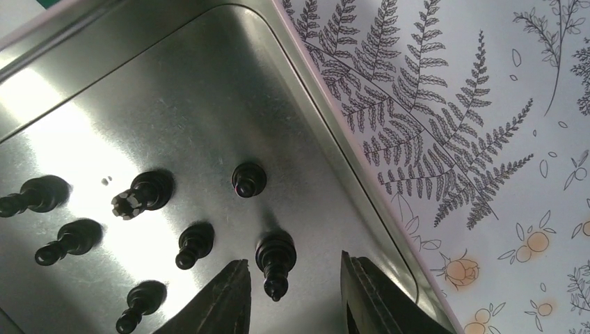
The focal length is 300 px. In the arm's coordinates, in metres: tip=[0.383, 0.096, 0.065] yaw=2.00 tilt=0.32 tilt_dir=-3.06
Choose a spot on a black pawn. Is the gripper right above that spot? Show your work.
Black pawn: pixel (146, 296)
Spot straight below the gripper: (292, 223)
Error right in the image ≈ -0.070 m
Error up in the image ≈ -0.031 m
Image right, in the arm's axes = (cos(yaw), sin(yaw)) = (cos(2.00), sin(2.00)) = (-0.416, 0.909)
Image up, in the arm's axes = (-sin(yaw), cos(yaw)) = (-0.909, -0.416)
Move = error right × image right + error up × image up = -0.070 × (-0.416, 0.909) + (-0.031) × (-0.909, -0.416) = (0.057, -0.051) m
Target = tip + move = (0.383, 0.096) + (0.057, -0.051) = (0.440, 0.045) m
Distance to move = √(0.057² + (-0.051)²) = 0.076 m
Lined up (within 0.02 m)? 0.076 ≥ 0.02, so no
